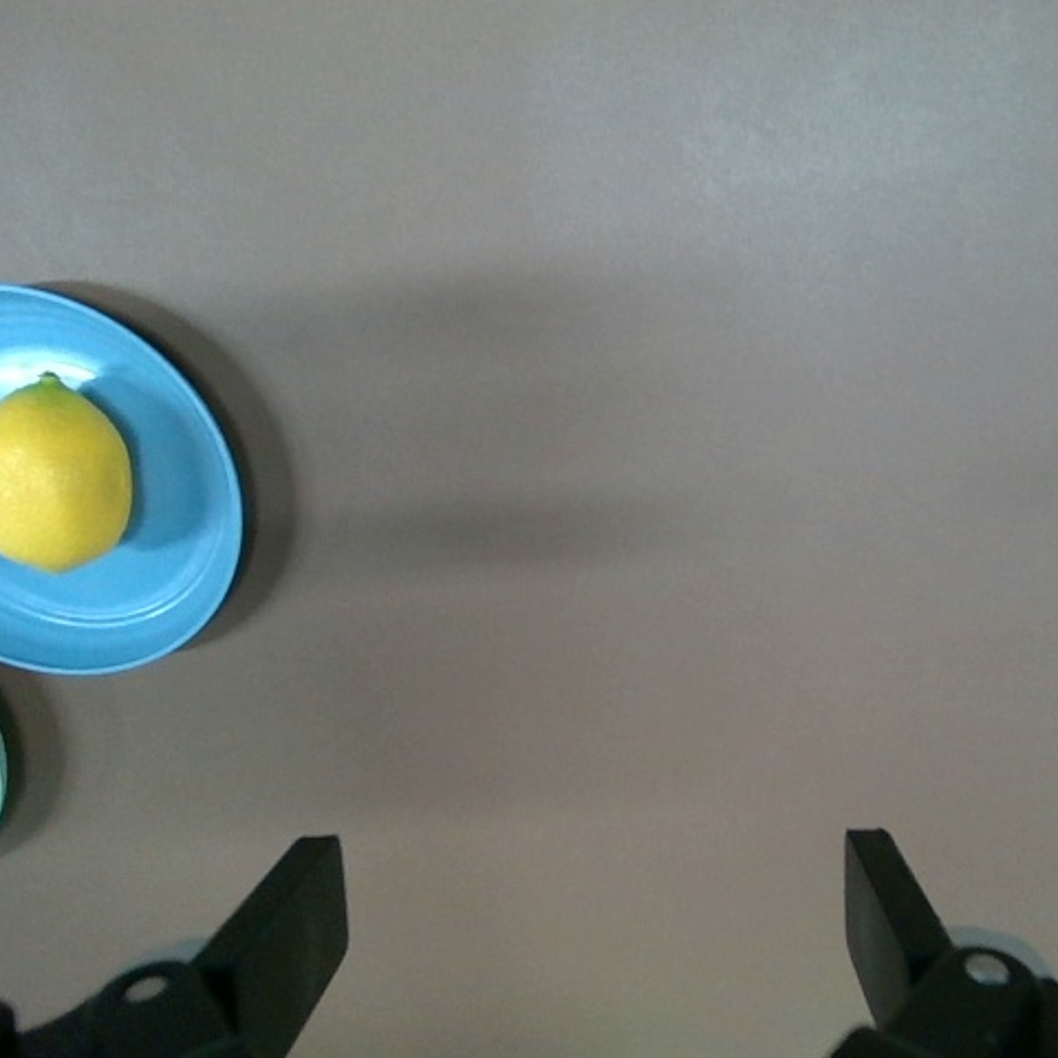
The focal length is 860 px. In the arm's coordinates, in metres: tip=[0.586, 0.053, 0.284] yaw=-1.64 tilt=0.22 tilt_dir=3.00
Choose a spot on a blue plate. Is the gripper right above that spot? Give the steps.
Blue plate: pixel (111, 616)
Spot straight below the gripper: (634, 466)
Error right in the image ≈ -0.278 m
Error up in the image ≈ -0.074 m
Image right, in the arm's axes = (cos(yaw), sin(yaw)) = (cos(-1.64), sin(-1.64)) = (-0.069, -0.998)
Image up, in the arm's axes = (-sin(yaw), cos(yaw)) = (0.998, -0.069)
Move = error right × image right + error up × image up = -0.278 × (-0.069, -0.998) + (-0.074) × (0.998, -0.069) = (-0.055, 0.283) m
Goal = tip + move = (0.586, 0.053) + (-0.055, 0.283) = (0.531, 0.336) m
Length of the move = √((-0.055)² + 0.283²) = 0.288 m
Lined up (within 0.02 m)? 0.288 ≥ 0.02, so no
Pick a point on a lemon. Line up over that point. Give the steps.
Lemon: pixel (47, 474)
Spot straight below the gripper: (634, 466)
Error right in the image ≈ -0.257 m
Error up in the image ≈ 0.015 m
Image right, in the arm's axes = (cos(yaw), sin(yaw)) = (cos(-1.64), sin(-1.64)) = (-0.069, -0.998)
Image up, in the arm's axes = (-sin(yaw), cos(yaw)) = (0.998, -0.069)
Move = error right × image right + error up × image up = -0.257 × (-0.069, -0.998) + 0.015 × (0.998, -0.069) = (0.033, 0.255) m
Goal = tip + move = (0.586, 0.053) + (0.033, 0.255) = (0.619, 0.308) m
Length of the move = √(0.033² + 0.255²) = 0.257 m
Lined up before the move (within 0.02 m)? 0.257 ≥ 0.02, so no
